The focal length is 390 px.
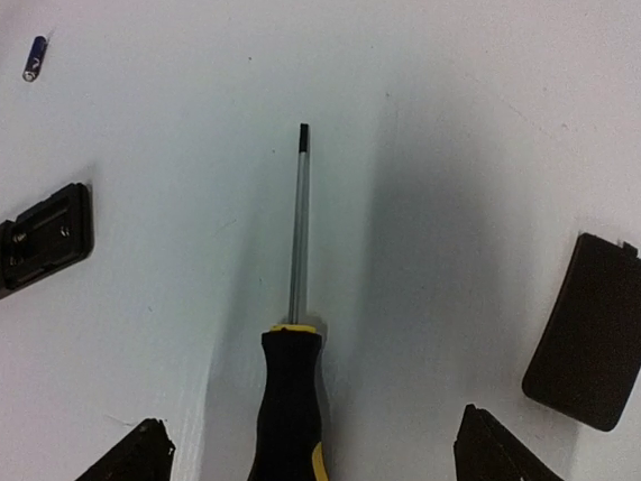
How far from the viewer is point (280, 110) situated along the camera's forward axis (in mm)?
149

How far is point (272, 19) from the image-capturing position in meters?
0.167

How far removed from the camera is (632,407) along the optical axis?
92mm

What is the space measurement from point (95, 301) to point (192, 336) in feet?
0.168

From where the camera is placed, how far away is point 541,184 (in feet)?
0.394

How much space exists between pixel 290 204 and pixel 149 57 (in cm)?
12.5

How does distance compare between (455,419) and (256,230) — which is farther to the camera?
(256,230)

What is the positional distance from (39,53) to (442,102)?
0.276 m

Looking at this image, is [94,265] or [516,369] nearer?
[516,369]

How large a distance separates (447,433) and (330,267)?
2.59 inches

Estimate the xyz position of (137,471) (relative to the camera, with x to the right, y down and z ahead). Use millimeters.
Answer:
(-43, 55, 73)

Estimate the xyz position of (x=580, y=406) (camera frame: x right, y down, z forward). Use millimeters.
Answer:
(82, 52, 95)

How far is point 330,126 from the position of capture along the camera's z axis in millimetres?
142

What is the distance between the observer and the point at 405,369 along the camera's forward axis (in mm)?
113

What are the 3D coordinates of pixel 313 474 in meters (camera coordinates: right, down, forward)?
(-0.002, 0.067, 0.096)

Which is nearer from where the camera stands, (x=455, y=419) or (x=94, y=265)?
(x=455, y=419)

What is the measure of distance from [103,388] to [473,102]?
18.4cm

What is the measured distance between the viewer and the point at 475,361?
0.109 meters

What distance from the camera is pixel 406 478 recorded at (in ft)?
0.337

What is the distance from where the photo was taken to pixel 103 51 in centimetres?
19.2

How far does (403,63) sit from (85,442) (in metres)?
0.206
